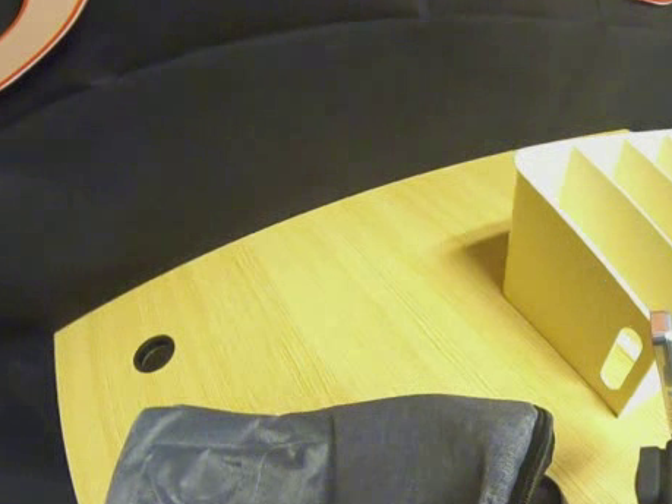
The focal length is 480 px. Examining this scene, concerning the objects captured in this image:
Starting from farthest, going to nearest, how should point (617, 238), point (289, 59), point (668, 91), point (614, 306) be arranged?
point (668, 91), point (289, 59), point (617, 238), point (614, 306)

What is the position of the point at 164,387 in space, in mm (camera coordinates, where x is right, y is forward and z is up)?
(-200, 485, -153)

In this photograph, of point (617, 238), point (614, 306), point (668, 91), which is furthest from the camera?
point (668, 91)

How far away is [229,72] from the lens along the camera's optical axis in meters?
0.483

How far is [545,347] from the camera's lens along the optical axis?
1.453 ft

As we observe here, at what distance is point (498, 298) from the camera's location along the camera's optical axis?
20.18 inches

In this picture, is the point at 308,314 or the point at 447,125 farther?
the point at 447,125

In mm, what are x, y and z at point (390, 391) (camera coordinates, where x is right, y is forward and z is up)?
(50, 429, -151)

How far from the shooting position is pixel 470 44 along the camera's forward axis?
1.858 ft

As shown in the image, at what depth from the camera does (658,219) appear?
0.427 meters

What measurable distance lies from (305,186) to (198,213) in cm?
15.2

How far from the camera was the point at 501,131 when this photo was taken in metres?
0.719

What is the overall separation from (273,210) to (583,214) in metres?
0.409

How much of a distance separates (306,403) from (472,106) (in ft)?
1.716

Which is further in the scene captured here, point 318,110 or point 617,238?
point 318,110

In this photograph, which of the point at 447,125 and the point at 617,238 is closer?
the point at 617,238

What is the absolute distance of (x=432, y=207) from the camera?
0.679 metres

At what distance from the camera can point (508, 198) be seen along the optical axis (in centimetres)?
68.1

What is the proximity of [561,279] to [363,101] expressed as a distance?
362mm

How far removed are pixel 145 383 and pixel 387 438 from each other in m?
0.317

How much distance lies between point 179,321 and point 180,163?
0.706ft

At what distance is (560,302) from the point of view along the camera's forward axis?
1.334ft

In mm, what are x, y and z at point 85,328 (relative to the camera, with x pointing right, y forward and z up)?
(-366, 600, -90)
